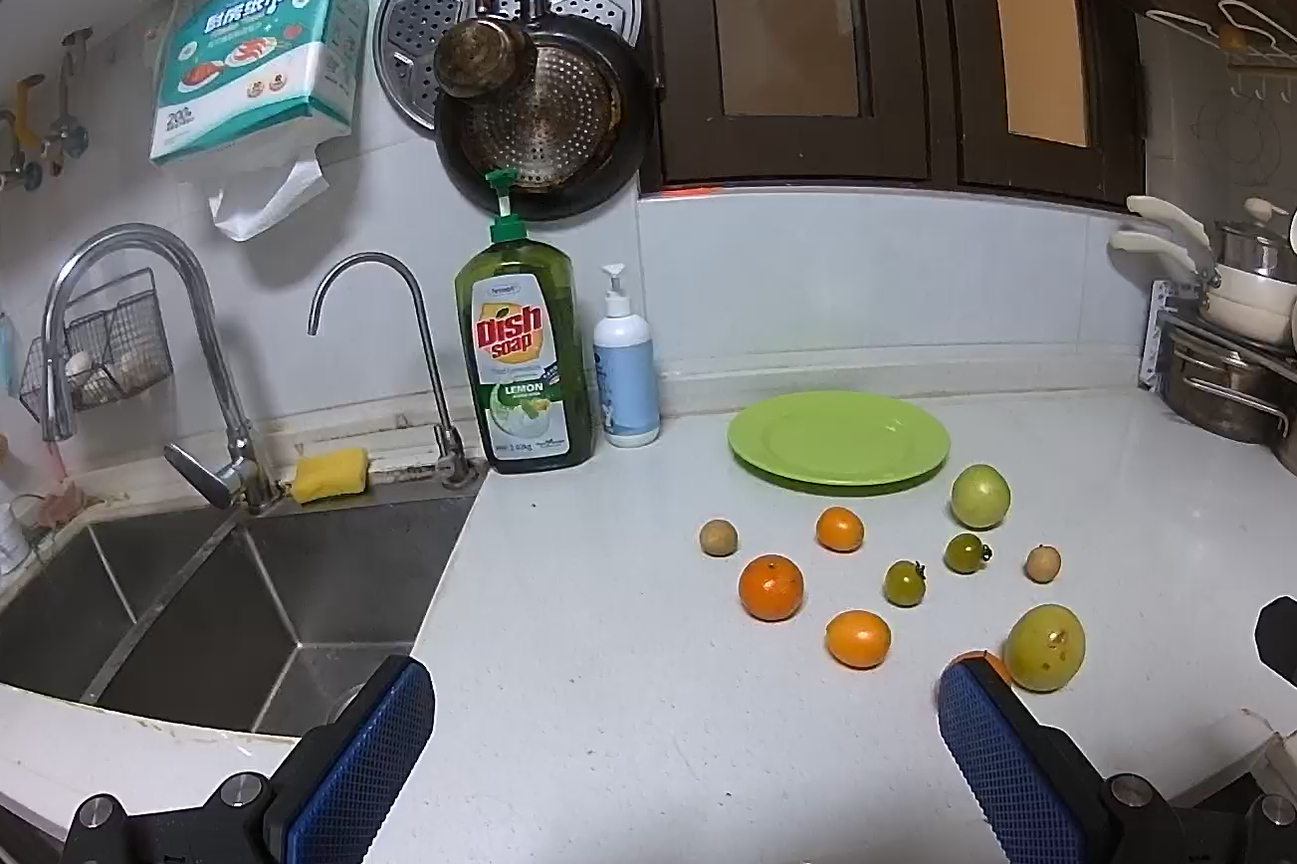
Relative to the green fruit at 1043,653, the large orange at 767,585 is, in the camera's directions, 14cm to the left, 3cm up and 9cm forward.
For the large orange at 767,585 versus the dish soap bottle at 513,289 in the camera frame, the vertical direction is down.
In this photo, the way the dish soap bottle must go, left or right, to reach the plate at 817,437 is right.
the depth move for the plate at 817,437 to reach the green fruit at 1043,653, relative to the camera, is closer
In distance from the camera, the green fruit at 1043,653 compared with the dish soap bottle is closer.
In image terms, the vertical direction the plate at 817,437 must move to reach the green fruit at 1043,653 is down.
